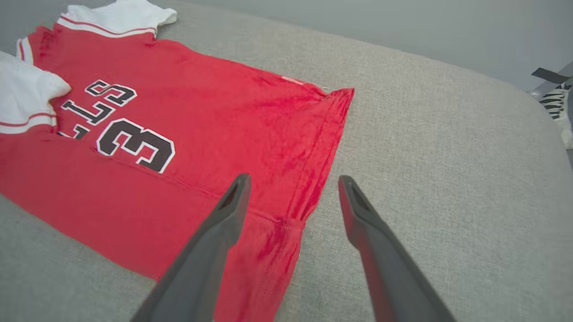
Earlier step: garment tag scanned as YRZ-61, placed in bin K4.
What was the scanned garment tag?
The scanned garment tag was YRZ-61.
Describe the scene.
A red sports jersey with white sleeve sections and black-and-white numbering lies spread on a plain grey surface. Two dark gripper fingers reach in from the bottom of the view. Part of a black and white object shows at the right edge.
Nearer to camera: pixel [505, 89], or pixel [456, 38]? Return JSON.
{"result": "pixel [505, 89]"}
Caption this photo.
Gripper over a red jersey
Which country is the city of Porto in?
Portugal
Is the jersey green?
No, it's red.
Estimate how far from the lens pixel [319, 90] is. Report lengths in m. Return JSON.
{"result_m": 0.254}
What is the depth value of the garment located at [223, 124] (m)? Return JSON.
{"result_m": 0.236}
